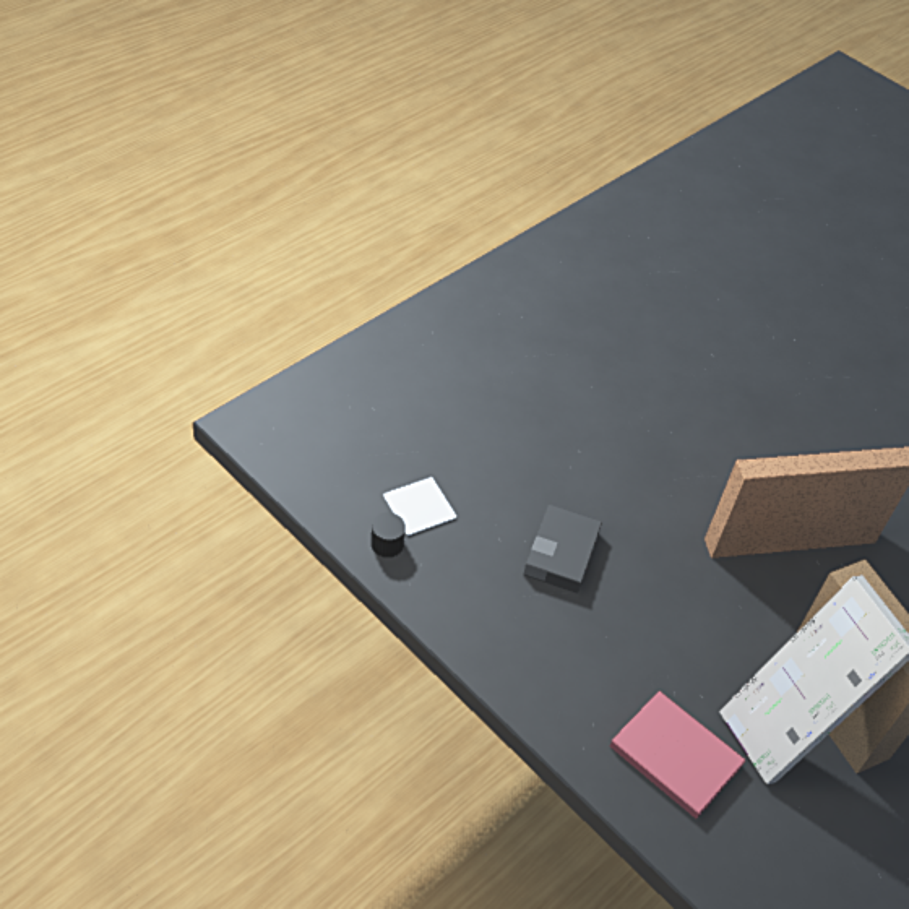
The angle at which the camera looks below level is 50°.
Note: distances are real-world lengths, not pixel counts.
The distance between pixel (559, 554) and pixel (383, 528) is 0.166 metres.
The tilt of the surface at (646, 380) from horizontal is 0°.
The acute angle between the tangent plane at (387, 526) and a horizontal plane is 0°.
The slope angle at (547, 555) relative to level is 0°.
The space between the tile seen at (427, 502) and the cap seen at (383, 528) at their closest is 0.005 metres.
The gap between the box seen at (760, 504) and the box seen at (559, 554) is 0.104 metres.
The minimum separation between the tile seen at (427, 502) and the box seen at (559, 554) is 0.080 metres.
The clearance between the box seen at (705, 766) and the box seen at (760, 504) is 0.170 metres.
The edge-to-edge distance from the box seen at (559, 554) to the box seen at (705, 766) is 0.123 metres.
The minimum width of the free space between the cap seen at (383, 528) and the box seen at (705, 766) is 0.265 metres.
